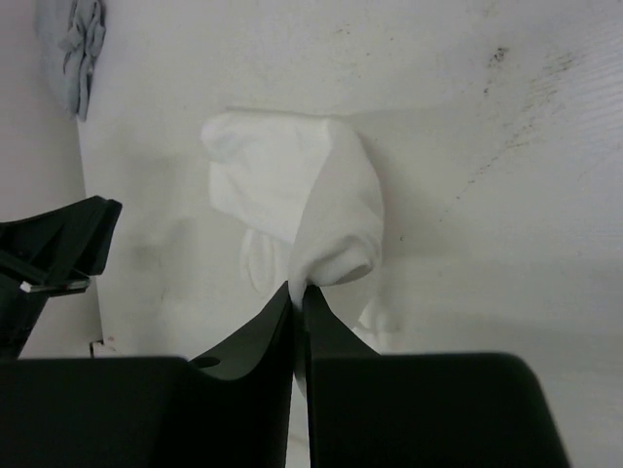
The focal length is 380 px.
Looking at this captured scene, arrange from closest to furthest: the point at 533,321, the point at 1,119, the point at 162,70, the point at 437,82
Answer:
the point at 533,321
the point at 437,82
the point at 162,70
the point at 1,119

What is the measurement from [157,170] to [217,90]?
16.3cm

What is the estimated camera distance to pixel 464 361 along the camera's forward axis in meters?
0.03

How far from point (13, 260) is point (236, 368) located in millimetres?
347

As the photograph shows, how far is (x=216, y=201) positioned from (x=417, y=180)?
0.20 m

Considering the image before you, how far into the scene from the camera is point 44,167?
0.71 metres

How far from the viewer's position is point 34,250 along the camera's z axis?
0.33m

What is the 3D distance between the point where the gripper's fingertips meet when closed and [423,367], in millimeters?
117

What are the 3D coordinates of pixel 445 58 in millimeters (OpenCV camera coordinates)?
(76, -104, 220)

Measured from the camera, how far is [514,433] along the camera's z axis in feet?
0.10

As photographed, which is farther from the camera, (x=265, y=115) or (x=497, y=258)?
(x=265, y=115)

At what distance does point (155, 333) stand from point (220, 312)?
0.19 meters

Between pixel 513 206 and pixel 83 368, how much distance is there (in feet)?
0.70

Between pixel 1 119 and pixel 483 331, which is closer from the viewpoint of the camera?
pixel 483 331

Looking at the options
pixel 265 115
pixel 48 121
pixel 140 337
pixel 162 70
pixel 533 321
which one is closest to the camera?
pixel 533 321

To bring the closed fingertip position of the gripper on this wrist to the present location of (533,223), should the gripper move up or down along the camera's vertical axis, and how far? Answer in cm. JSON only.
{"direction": "up", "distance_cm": 2.6}

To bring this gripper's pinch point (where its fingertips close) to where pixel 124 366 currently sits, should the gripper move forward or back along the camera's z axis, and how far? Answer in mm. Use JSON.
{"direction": "back", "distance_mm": 115}

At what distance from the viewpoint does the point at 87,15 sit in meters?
0.55

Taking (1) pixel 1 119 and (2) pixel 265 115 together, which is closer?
(2) pixel 265 115

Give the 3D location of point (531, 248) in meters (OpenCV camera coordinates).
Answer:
(0.114, 0.006, 0.199)

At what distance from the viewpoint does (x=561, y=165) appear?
18.6cm

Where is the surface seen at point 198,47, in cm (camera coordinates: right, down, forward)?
(-11.9, -19.7, 39.4)

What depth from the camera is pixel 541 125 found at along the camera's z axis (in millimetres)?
190

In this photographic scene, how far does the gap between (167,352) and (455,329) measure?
16.37 inches

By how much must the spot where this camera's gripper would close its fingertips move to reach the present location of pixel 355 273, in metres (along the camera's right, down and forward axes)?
(0.023, -0.004, 0.016)

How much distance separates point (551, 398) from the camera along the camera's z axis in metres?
0.20

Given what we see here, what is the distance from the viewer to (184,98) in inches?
16.66
